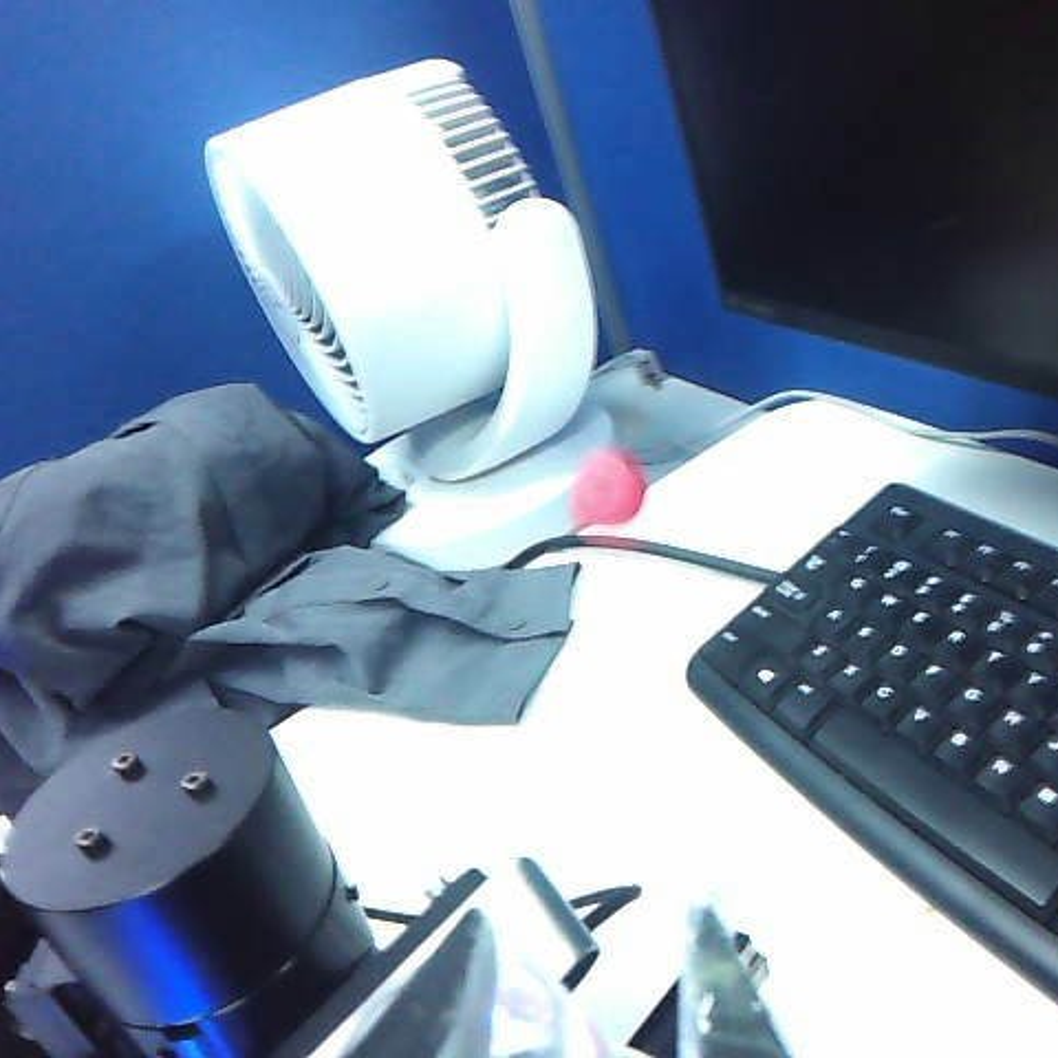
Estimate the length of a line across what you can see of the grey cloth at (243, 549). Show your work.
Physical span ≈ 19.2 cm
Endpoints: (214, 388), (275, 719)
Span in the image = √((275 − 214)² + (719 − 388)²) = 337 px
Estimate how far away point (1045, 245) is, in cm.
31.9
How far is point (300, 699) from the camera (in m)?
0.508
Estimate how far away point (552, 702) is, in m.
0.477
